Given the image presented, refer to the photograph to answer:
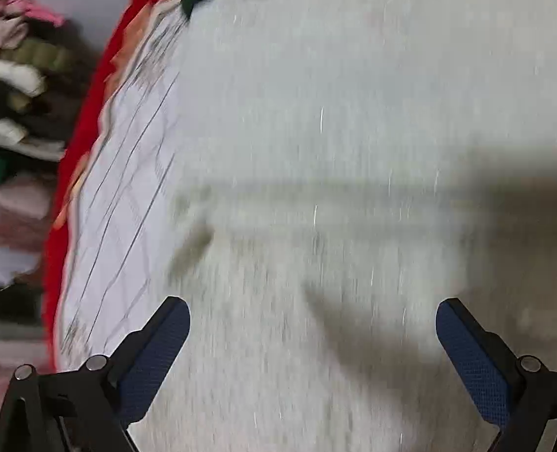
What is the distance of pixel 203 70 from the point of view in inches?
8.55

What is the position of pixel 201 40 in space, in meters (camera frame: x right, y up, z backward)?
(-0.073, 0.163, -0.226)

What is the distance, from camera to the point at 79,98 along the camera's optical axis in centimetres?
153.0

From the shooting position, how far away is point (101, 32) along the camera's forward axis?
1.24 metres

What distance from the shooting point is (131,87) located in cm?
44.0

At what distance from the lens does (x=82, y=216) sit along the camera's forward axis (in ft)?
1.44

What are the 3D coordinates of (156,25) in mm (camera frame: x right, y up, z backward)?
(-259, 395, -469)

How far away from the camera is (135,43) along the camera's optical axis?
510mm

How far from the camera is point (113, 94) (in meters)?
0.49

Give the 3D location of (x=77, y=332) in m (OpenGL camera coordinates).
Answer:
(-0.338, -0.179, -0.396)

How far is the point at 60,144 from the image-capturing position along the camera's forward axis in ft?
3.93

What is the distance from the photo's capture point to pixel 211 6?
22.7cm
